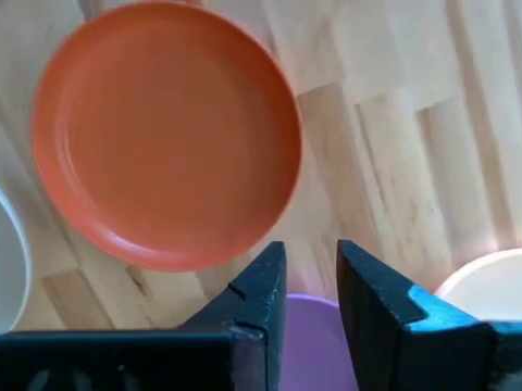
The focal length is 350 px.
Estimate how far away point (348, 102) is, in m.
0.29
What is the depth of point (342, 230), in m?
0.31
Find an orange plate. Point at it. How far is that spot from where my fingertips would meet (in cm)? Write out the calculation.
Where the fingertips would meet: pixel (314, 256), depth ≈ 10.9 cm
Orange plate: pixel (168, 136), depth ≈ 28.6 cm
Forward = object depth − fingertip depth = 28.6 − 10.9 = 17.7 cm
Right of the fingertips ≈ -10.1 cm
Down from the fingertips ≈ -6.7 cm
Total distance = √(forward² + right² + down²) = √(17.7² + (-10.1)² + (-6.7)²) = 21.5 cm
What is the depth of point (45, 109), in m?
0.26
